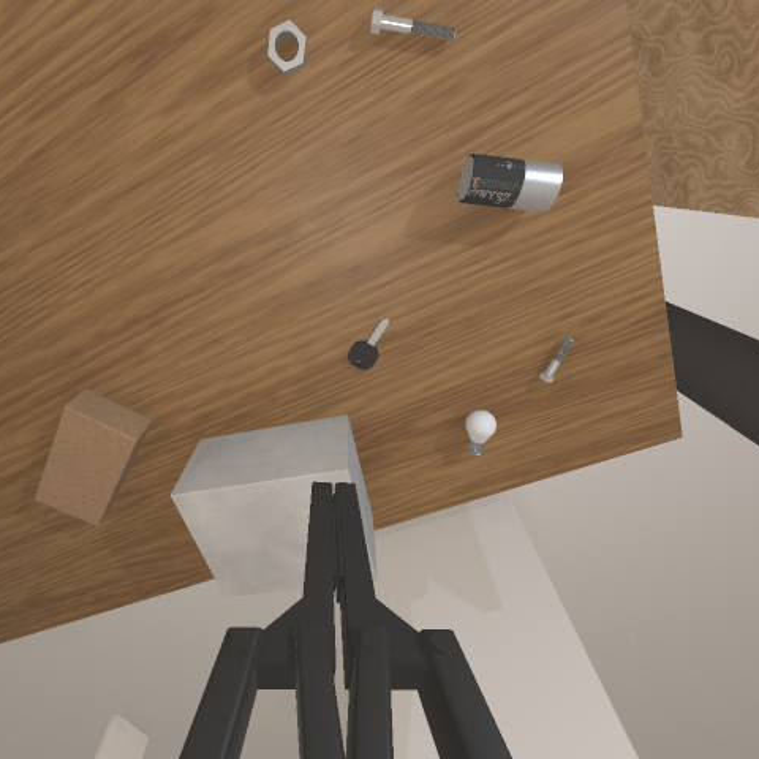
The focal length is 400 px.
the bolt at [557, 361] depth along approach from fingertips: 161 mm
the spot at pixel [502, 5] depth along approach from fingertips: 192 mm
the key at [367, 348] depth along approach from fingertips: 175 mm
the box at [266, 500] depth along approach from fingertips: 106 mm
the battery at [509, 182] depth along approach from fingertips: 158 mm
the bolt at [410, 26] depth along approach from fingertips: 187 mm
